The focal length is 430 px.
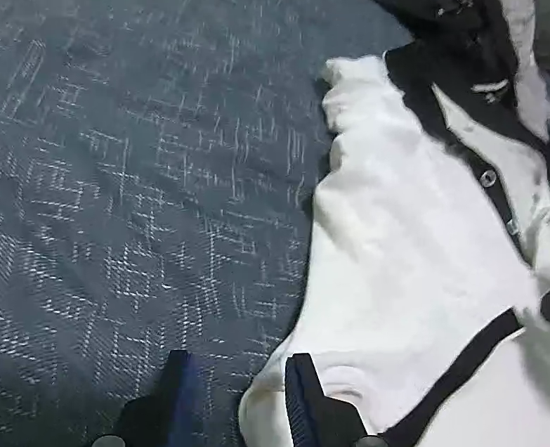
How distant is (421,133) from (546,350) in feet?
0.638

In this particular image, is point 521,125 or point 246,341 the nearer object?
point 246,341

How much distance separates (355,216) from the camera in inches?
8.96

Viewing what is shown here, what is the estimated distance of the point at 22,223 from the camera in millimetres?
153

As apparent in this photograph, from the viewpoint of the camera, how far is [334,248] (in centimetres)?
22.1

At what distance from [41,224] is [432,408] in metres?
0.207

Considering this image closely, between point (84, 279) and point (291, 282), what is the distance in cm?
9.6

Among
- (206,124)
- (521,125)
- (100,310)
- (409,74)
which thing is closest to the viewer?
(100,310)

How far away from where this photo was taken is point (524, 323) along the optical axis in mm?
280

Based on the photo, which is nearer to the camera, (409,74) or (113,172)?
(113,172)

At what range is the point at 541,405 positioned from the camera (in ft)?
0.819

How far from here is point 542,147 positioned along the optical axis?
43.1 centimetres

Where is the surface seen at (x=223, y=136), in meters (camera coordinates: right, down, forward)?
(-0.028, -0.048, 0.234)

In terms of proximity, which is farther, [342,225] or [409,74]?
[409,74]

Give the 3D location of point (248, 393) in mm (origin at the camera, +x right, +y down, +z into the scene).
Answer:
(-10, 67, 162)

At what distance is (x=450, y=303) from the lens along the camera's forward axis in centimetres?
24.2

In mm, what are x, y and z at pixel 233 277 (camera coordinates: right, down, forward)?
(-18, 24, 192)

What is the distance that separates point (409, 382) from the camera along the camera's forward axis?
20.1 centimetres

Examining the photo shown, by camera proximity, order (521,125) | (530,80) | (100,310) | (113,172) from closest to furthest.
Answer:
(100,310)
(113,172)
(521,125)
(530,80)

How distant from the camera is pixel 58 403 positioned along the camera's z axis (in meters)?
0.128

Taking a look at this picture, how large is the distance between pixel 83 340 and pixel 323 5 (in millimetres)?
392

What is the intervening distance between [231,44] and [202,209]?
14.6 centimetres

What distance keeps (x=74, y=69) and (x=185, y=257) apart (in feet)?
0.405
